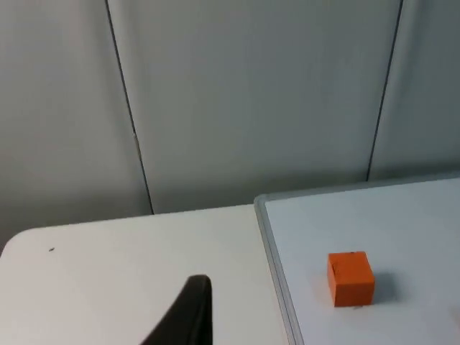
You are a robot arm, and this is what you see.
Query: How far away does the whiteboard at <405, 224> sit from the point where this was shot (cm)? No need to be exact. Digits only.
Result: 71
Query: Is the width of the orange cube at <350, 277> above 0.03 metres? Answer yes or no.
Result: Yes
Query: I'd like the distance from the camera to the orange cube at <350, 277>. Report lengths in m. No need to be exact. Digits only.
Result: 0.57
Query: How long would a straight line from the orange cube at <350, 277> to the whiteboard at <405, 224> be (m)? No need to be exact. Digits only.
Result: 0.20
